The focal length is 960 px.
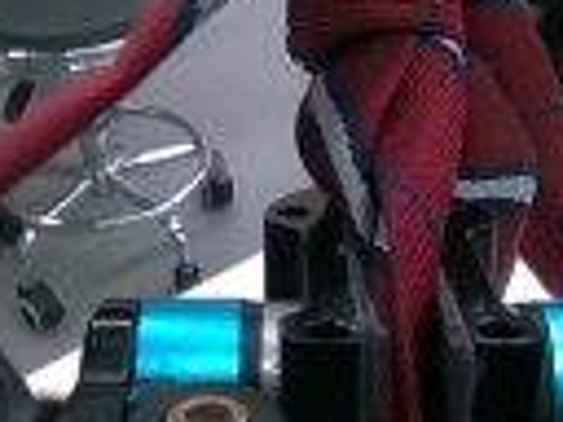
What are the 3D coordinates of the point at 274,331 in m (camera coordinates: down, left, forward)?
(0.011, 0.001, 0.086)

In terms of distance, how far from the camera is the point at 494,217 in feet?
0.33

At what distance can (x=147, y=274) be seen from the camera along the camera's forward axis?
137.3cm

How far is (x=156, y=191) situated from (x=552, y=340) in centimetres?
142.2

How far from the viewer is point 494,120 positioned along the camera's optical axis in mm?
99

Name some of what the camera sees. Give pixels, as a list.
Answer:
- knotted fabric (415,112)

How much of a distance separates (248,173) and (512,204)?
1.49 m

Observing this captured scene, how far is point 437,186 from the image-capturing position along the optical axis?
8.8cm

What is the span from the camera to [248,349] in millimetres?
85

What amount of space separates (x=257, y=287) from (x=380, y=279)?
32.1cm

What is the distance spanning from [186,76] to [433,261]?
1.80m

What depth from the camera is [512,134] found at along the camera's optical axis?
10.1 centimetres

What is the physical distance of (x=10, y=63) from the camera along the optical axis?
1106 millimetres

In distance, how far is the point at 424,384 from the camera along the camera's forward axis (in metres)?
0.09

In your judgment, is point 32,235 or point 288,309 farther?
point 32,235

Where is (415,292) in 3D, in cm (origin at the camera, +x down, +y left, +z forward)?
(0.7, -1.2, 8.6)
